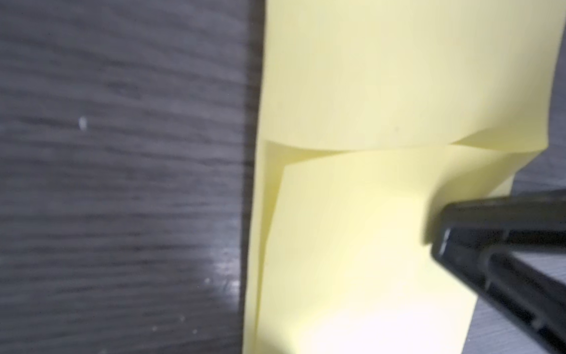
i need the depth for the point at column 222, row 166
Round it. Don't use digits.
Seven centimetres.
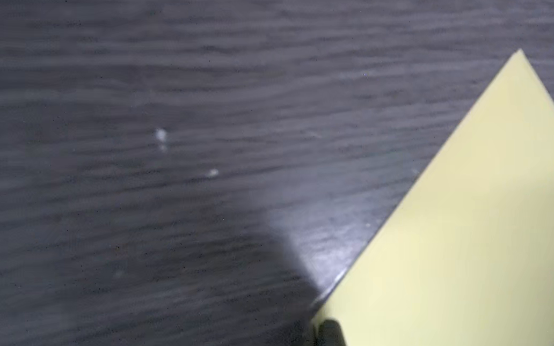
i need the depth for the point at column 276, row 165
Round it. Don't use digits.
Eight centimetres.
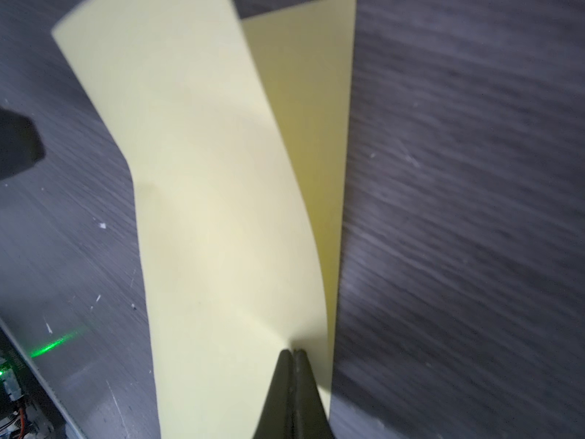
i need the depth for the point at column 352, row 331
Round it. Don't use digits.
Eight centimetres.
